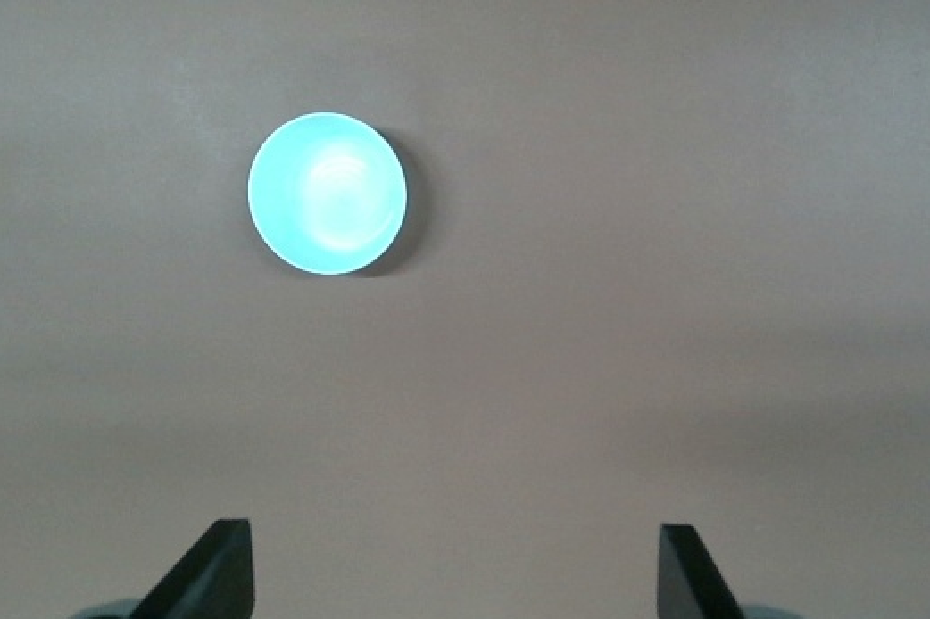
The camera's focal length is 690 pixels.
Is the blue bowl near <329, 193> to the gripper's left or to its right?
left
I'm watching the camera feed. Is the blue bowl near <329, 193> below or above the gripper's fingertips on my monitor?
above
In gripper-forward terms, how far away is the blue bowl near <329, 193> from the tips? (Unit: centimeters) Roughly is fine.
40
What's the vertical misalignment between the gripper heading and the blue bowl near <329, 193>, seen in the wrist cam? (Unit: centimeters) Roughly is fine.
up by 9
